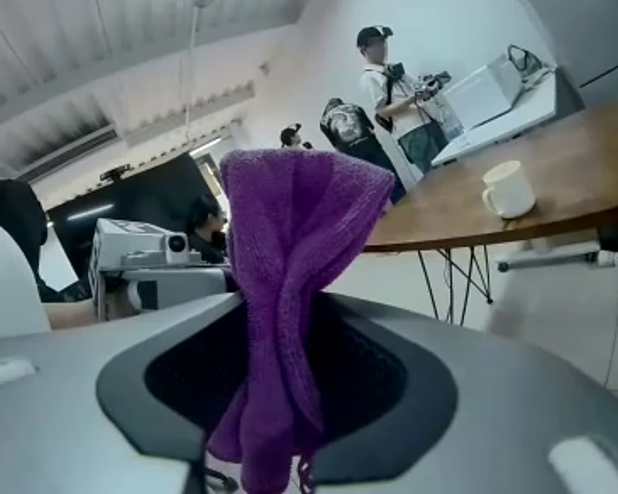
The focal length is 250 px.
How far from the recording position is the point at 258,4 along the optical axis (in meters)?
2.036

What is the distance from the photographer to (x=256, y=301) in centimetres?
9.9

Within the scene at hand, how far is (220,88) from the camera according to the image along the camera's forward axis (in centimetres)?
362.7

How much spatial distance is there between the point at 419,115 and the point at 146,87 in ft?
10.507

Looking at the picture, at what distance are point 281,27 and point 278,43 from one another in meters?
0.567

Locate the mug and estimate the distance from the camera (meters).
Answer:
(510, 188), 0.445 meters

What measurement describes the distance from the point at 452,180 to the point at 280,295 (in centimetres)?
100.9

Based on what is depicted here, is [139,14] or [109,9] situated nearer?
[109,9]

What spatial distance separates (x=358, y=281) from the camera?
2.273 metres

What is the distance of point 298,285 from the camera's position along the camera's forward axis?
3.83 inches

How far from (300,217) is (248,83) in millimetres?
5012

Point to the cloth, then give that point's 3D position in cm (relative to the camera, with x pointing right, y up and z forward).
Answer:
[283, 254], at (-1.0, -0.3, 10.1)

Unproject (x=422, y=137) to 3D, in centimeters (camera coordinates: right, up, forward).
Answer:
(83.4, 73.9, 165.0)

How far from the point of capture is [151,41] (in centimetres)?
175.2

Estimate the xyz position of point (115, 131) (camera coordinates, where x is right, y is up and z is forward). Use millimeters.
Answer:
(-2540, 1374, 2561)

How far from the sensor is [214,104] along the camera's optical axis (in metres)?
3.894

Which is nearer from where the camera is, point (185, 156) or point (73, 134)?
point (185, 156)

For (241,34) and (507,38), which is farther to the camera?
(241,34)

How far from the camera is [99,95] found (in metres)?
2.028
